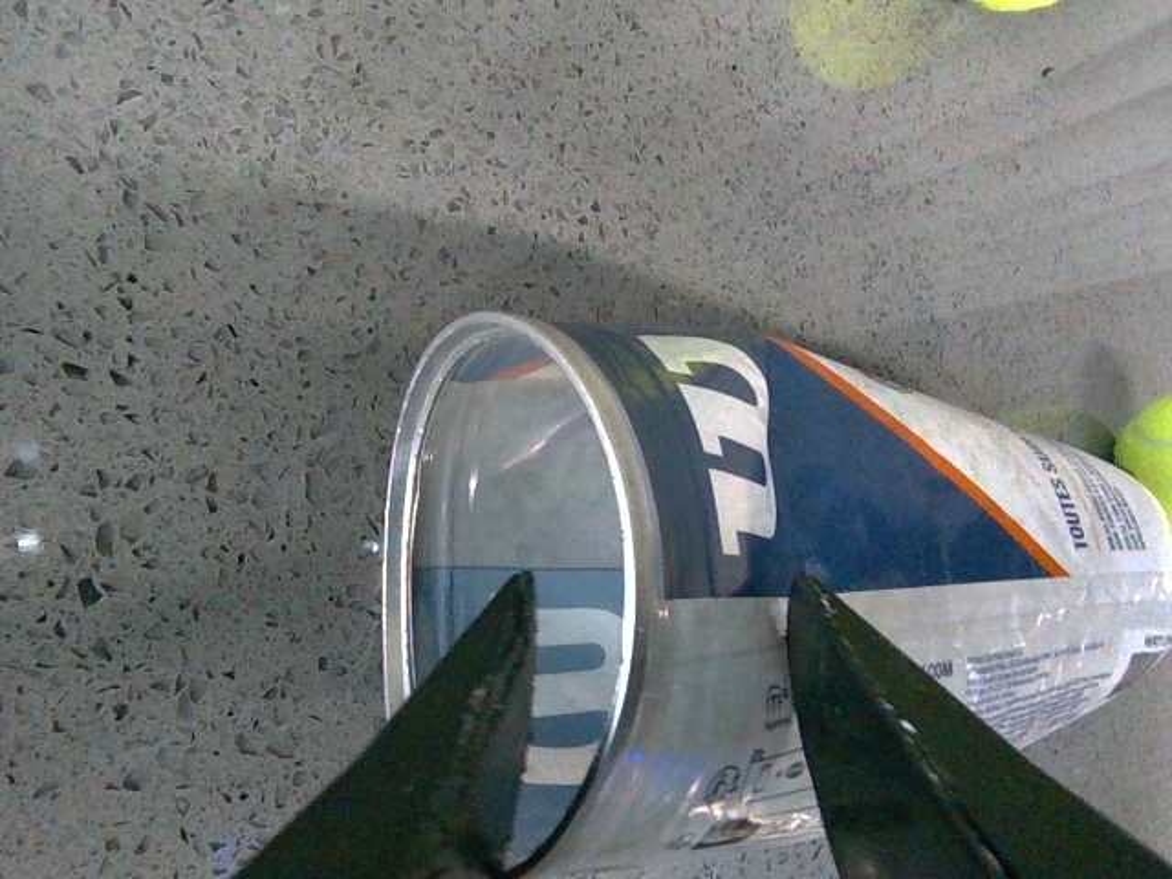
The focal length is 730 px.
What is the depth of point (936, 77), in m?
0.27
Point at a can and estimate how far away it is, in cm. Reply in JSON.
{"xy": [665, 475], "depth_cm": 9.0}
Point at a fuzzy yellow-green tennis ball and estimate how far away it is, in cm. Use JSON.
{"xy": [1145, 440], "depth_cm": 31.4}
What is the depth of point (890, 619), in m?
0.11
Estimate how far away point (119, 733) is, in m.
0.10
